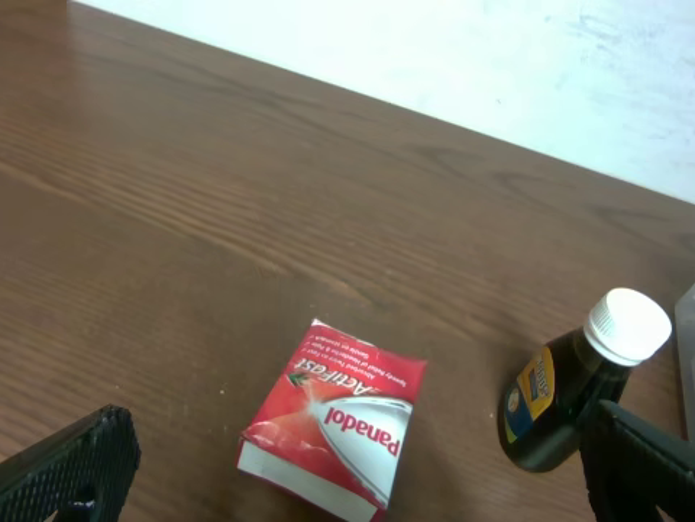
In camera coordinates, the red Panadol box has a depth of 22 centimetres.
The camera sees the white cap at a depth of 20 centimetres.
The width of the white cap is 3 centimetres.
